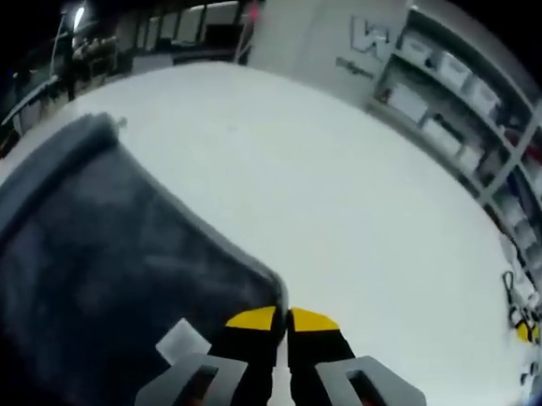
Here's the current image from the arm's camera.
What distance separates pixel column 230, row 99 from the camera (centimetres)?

39.2

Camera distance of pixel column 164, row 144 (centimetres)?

23.3

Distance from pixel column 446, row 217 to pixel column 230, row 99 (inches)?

20.8

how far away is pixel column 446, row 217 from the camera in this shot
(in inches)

11.4

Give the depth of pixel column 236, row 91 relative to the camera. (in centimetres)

45.0

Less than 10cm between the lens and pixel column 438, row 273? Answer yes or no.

No.

